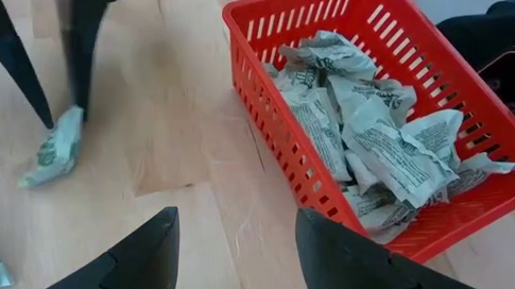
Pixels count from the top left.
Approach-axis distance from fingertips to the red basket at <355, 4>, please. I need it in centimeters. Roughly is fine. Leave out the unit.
14
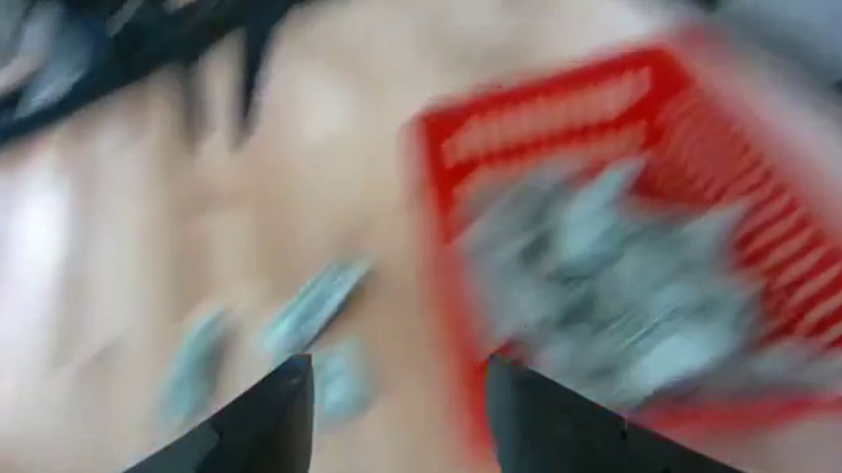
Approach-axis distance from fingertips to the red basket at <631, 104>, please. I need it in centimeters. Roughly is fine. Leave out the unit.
13
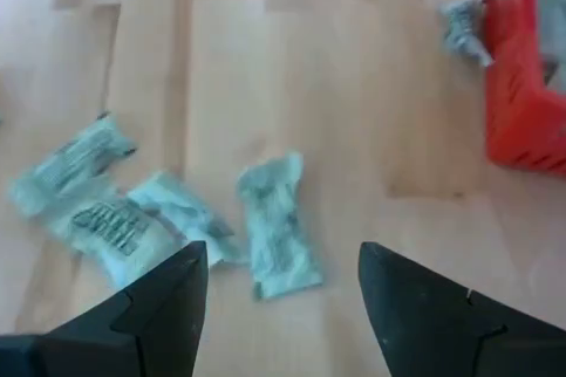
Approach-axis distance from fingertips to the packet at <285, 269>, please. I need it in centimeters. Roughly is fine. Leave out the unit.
3
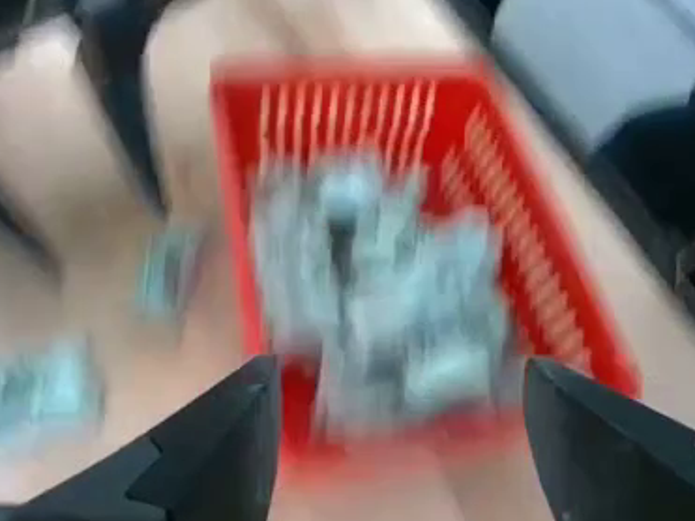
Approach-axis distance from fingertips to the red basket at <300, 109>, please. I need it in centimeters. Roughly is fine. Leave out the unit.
15
